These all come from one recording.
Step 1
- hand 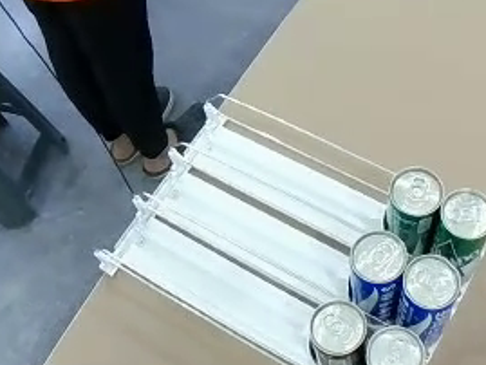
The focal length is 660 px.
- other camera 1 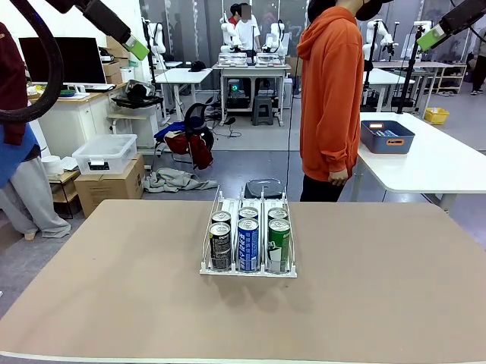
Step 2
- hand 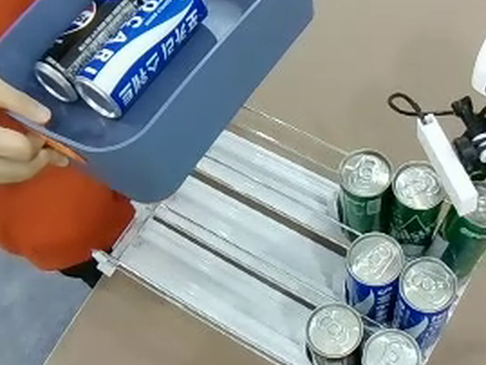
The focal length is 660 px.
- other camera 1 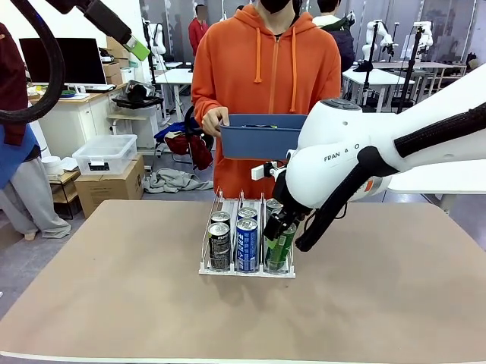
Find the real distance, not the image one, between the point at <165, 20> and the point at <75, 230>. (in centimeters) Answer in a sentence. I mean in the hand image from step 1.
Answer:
Taking depth into account, the point at <165, 20> and the point at <75, 230> are 80 cm apart.
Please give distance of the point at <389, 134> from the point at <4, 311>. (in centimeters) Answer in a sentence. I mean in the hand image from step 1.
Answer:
The actual distance between the point at <389, 134> and the point at <4, 311> is close to 136 cm.
